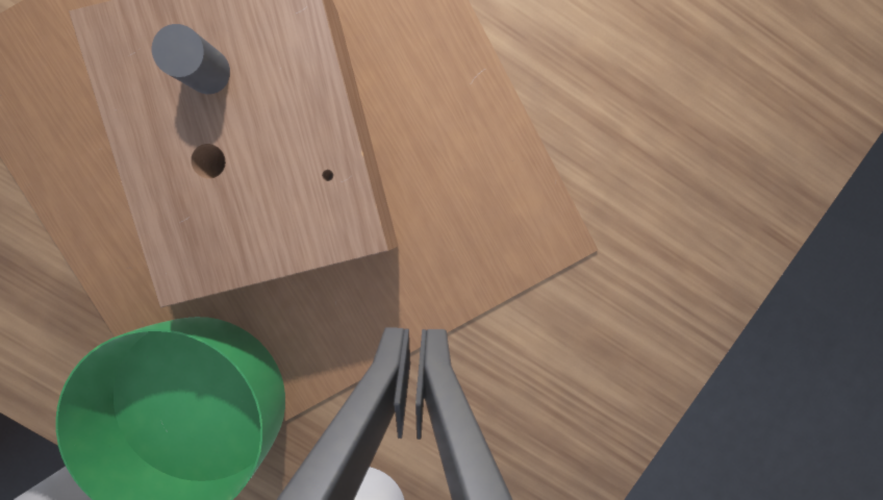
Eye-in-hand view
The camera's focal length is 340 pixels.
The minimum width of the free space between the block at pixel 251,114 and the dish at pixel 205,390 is 0.7 inches.
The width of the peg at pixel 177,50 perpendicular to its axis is 1.0 inches.
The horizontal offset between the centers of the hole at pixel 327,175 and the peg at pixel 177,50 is 3.3 inches.
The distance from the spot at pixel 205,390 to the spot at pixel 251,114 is 7.6 inches.
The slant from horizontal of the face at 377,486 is 88 deg.
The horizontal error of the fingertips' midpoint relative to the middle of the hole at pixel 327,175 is 3.7 inches.
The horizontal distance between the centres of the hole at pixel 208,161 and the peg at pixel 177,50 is 1.9 inches.
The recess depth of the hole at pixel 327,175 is 0.5 inches.
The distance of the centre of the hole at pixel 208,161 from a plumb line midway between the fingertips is 5.7 inches.
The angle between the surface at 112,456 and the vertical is 4 deg.
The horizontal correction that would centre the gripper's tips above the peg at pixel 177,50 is 6.9 inches.
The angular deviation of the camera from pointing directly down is 4 deg.
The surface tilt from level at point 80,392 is 89 deg.
